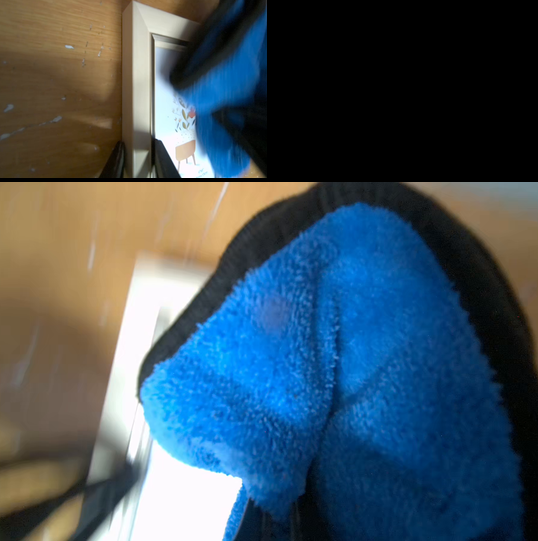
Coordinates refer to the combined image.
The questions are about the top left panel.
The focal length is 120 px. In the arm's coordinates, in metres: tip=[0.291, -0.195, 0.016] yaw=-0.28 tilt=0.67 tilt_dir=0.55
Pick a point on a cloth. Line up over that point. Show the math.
Cloth: pixel (236, 82)
Spot straight below the gripper: (134, 144)
Gap right in the image ≈ 0.073 m
Gap up in the image ≈ 0.046 m
Image right, in the arm's axes = (cos(yaw), sin(yaw)) = (cos(-0.28), sin(-0.28)) = (0.961, -0.276)
Image up, in the arm's axes = (-sin(yaw), cos(yaw)) = (0.276, 0.961)
Move = gap right × image right + gap up × image up = 0.073 × (0.961, -0.276) + 0.046 × (0.276, 0.961) = (0.083, 0.024) m
New position = tip + move = (0.291, -0.195) + (0.083, 0.024) = (0.374, -0.171) m
Distance to move = √(0.083² + 0.024²) = 0.086 m
Lined up before the move (within 0.02 m)? 0.086 ≥ 0.02, so no
